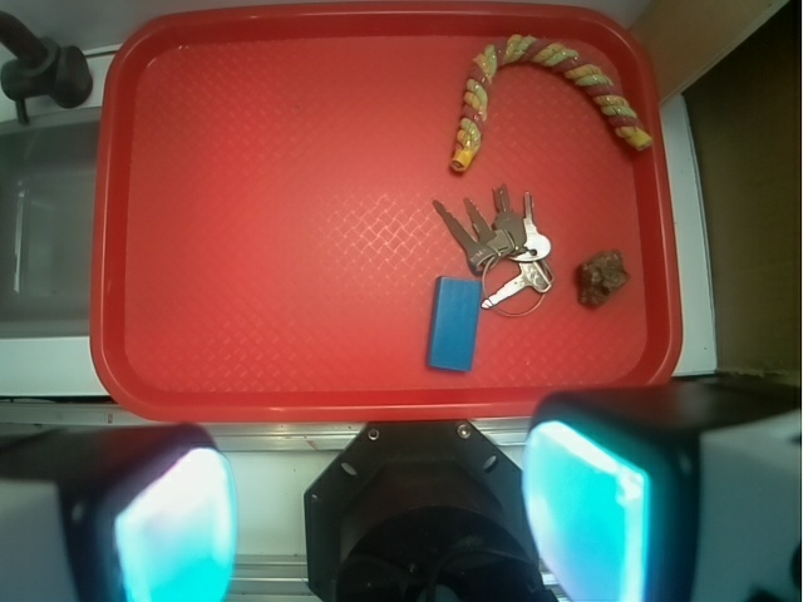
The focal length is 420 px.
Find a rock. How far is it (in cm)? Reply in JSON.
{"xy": [602, 277], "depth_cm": 28.6}
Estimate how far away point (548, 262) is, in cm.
30.2
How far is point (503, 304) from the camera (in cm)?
29.9
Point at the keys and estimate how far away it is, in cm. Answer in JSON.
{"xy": [502, 245], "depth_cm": 29.6}
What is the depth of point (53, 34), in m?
0.301
